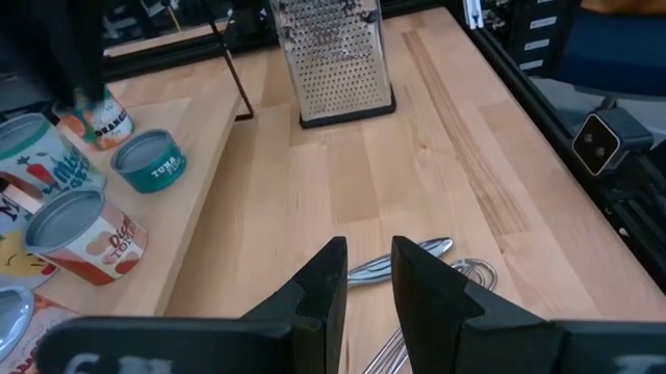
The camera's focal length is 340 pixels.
A string stretched from the metal grater @ (333, 57) to the spot at (125, 64) would measure 20.5 inches.
Looking through the camera, the metal grater @ (333, 57) is about 15.0 inches away.
The z-distance from the camera to the spot at (370, 160) is 15.1 inches.
A straight line from the spot at (368, 279) to the spot at (69, 257) would be 9.1 inches long.
